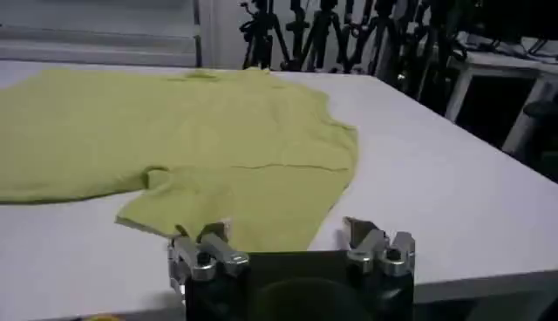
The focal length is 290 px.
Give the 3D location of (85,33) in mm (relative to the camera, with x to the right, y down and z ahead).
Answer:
(-842, -564, 1218)

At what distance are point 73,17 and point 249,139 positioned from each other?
1.395 meters

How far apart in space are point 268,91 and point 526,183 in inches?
15.74

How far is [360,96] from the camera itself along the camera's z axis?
56.8 centimetres

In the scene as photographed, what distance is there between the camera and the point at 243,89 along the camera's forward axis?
53.2 centimetres

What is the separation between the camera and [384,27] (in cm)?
126.4

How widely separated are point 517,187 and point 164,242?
14.37 inches

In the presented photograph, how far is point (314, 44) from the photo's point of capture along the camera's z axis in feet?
4.106

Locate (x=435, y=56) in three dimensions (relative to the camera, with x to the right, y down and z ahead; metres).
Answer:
(0.697, -0.499, 1.304)

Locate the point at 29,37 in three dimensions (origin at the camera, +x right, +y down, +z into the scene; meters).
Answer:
(-0.938, -0.474, 1.060)

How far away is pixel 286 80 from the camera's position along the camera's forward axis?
0.593 metres

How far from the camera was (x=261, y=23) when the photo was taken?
111.0cm

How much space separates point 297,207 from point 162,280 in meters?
0.119

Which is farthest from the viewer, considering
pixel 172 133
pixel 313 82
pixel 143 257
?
pixel 313 82

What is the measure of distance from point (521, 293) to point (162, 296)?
0.260 m

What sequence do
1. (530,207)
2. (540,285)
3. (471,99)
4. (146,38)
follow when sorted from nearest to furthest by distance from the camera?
(540,285) → (530,207) → (146,38) → (471,99)

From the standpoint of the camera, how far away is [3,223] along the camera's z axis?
21.1cm

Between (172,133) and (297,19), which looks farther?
(297,19)

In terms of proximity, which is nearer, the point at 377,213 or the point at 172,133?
the point at 377,213

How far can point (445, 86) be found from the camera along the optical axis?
4.157ft

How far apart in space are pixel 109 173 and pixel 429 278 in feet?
0.930

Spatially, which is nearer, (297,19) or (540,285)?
(540,285)

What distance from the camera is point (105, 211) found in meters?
0.231
